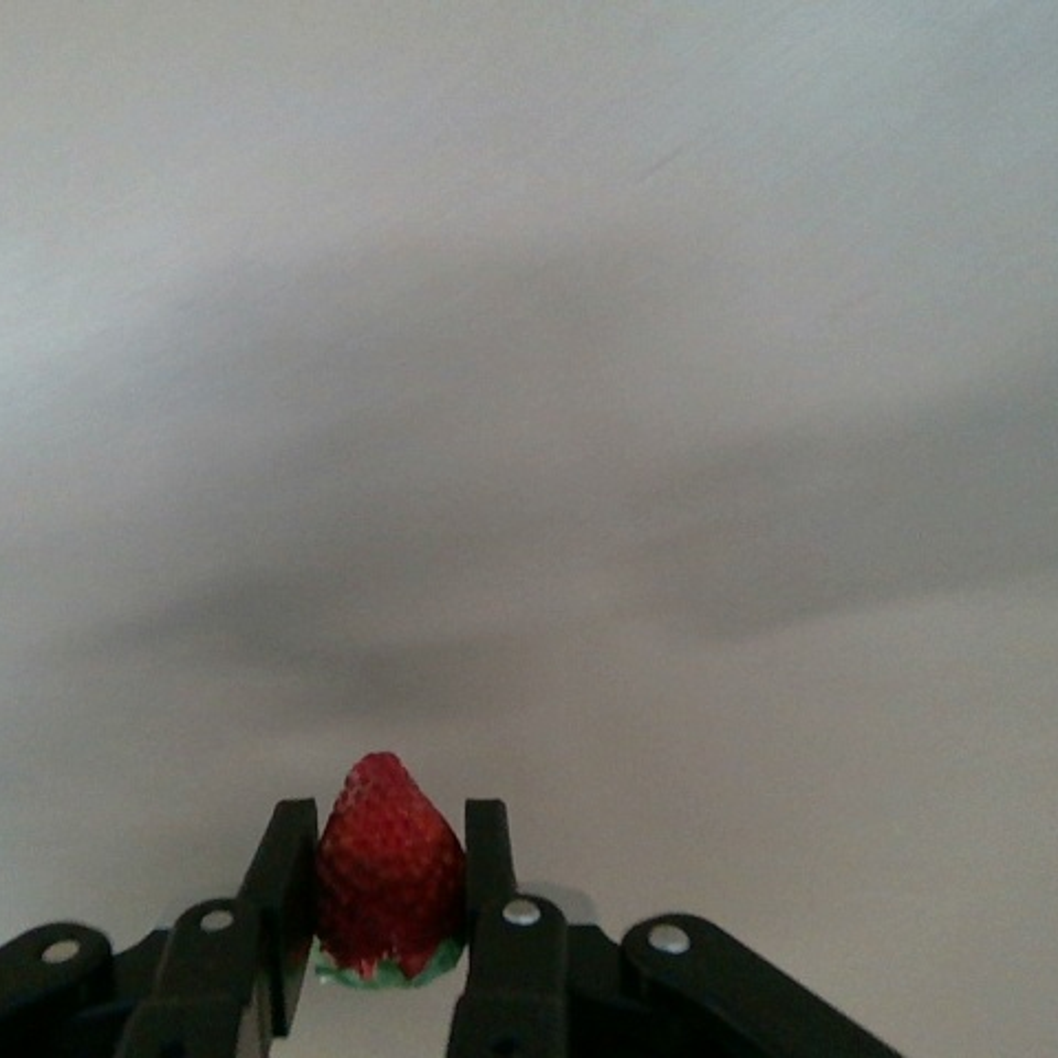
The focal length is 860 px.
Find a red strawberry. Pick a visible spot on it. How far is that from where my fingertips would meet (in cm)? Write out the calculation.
Where the fingertips would meet: at (390, 843), depth ≈ 16.4 cm
Red strawberry: at (389, 849), depth ≈ 14.2 cm
Forward = object depth - fingertip depth = 14.2 - 16.4 = -2.2 cm
Right of the fingertips ≈ 0.1 cm
Down from the fingertips ≈ -0.7 cm
Straight-line distance = √(forward² + right² + down²) = √((-2.2)² + 0.1² + (-0.7)²) = 2.3 cm
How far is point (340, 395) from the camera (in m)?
0.236
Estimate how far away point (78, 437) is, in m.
0.257
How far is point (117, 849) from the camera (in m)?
0.319
